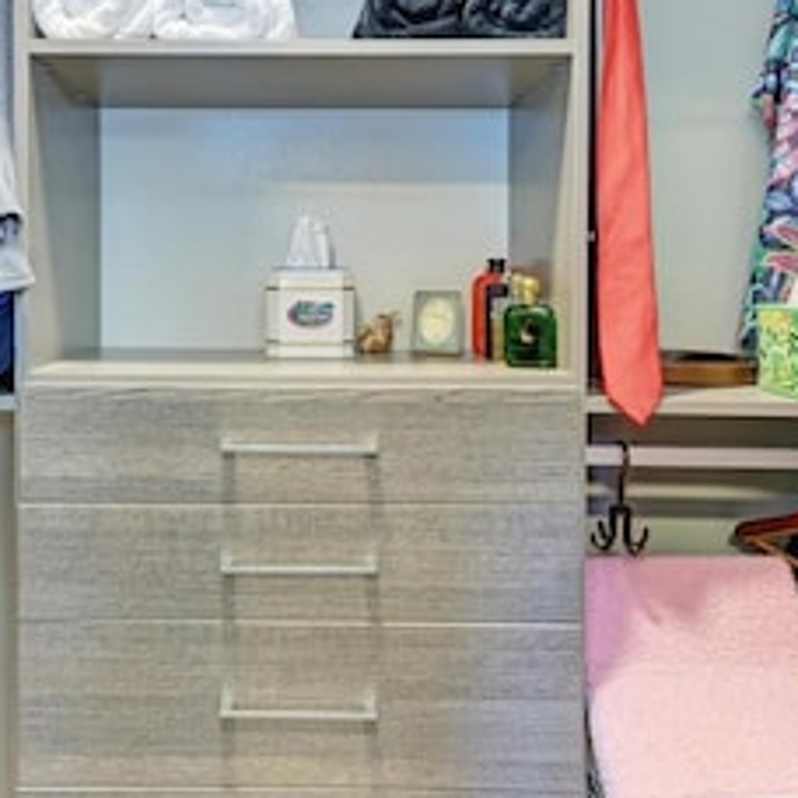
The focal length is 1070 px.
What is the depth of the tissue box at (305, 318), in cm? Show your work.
Edge pixels: (264, 313), (357, 313)
Actual size ≈ 12.9 cm
Apparent size = 357 − 264 = 93 px
Distance from the camera = focal length × actual size / apparent size = 1070 × 12.9 / 93 = 148.4 cm
